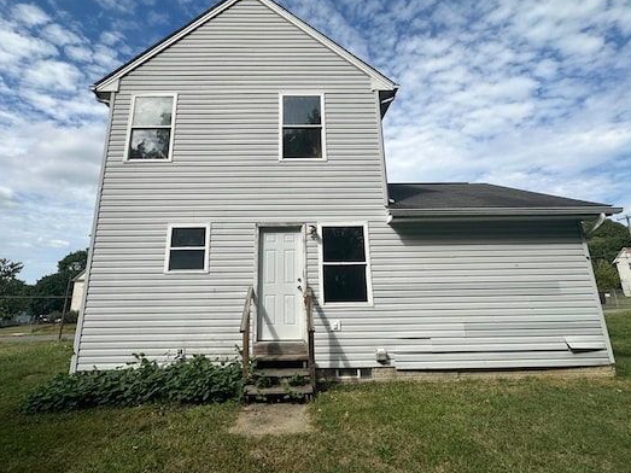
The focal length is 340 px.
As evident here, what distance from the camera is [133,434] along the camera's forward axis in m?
4.36

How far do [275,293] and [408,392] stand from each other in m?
2.86

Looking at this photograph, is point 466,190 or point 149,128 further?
point 466,190

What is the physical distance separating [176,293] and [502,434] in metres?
5.51

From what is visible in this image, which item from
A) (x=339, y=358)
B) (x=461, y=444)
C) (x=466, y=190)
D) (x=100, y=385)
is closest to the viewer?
(x=461, y=444)

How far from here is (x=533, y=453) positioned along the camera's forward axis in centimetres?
404

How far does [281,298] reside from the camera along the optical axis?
22.1 ft

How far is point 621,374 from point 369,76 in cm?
770

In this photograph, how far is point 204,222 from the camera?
677cm

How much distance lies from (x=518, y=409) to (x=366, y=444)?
8.30ft

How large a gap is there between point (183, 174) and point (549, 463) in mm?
7058

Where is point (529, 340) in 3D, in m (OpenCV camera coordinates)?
(4.03, 1.96, 6.86)

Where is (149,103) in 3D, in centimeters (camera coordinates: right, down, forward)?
(-371, -297, 724)

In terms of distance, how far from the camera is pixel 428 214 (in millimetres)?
6605

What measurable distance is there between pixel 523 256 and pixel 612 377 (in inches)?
103

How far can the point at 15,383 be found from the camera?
674 centimetres

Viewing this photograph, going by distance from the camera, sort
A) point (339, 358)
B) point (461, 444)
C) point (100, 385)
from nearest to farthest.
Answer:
1. point (461, 444)
2. point (100, 385)
3. point (339, 358)

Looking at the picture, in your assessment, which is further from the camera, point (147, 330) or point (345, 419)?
point (147, 330)

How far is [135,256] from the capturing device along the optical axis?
6564 millimetres

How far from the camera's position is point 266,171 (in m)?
7.07

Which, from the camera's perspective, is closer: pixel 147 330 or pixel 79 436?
pixel 79 436

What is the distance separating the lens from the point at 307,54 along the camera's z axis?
7.58 meters

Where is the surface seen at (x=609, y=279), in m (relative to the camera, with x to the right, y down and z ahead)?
(32.17, 4.55, 39.85)
